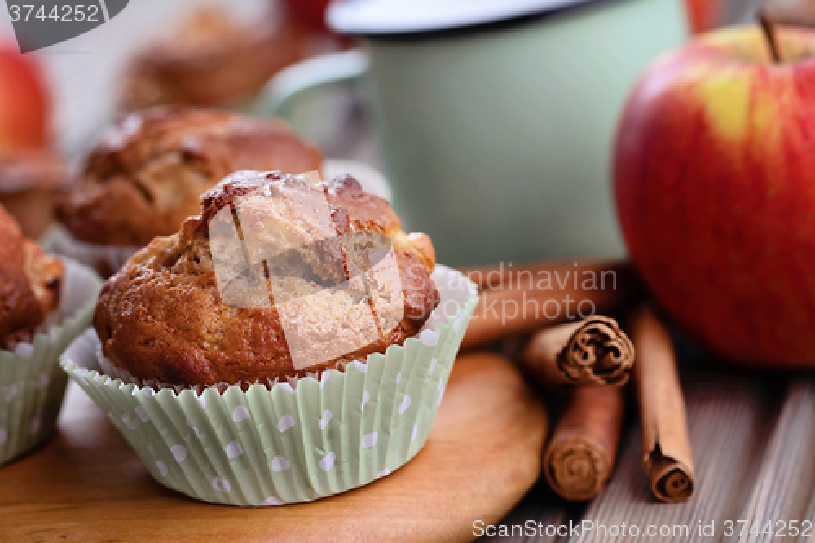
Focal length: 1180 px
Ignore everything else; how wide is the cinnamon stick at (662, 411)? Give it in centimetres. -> 0.8 cm.
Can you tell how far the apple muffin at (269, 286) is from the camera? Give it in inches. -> 7.8 in.
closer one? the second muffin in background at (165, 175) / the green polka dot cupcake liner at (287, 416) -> The green polka dot cupcake liner.
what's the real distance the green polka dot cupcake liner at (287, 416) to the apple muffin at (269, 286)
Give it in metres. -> 0.022 m.
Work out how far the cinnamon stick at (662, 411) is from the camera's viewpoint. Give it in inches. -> 8.6 in.
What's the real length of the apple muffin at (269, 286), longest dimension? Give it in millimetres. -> 59 mm.
